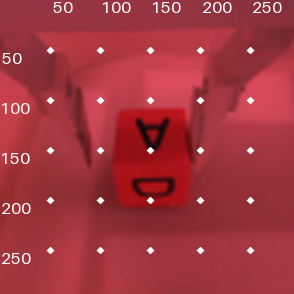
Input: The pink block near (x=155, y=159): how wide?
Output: 3.3 centimeters
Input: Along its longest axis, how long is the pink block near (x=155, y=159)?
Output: 4.7 centimeters
